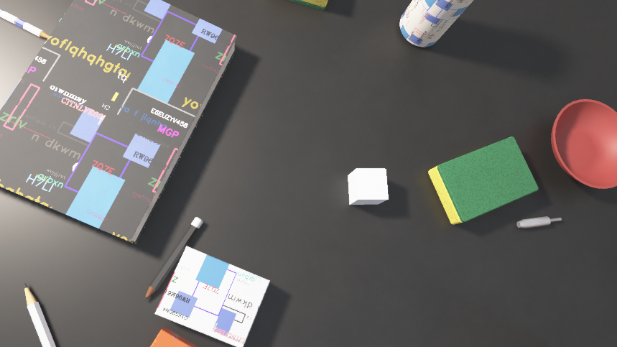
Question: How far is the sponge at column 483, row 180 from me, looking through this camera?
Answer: 509 millimeters, roughly.

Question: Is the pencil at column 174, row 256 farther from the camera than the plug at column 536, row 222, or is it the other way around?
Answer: The plug is the more distant one.

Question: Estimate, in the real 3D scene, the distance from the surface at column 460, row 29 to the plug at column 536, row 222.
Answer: Approximately 253 millimeters.

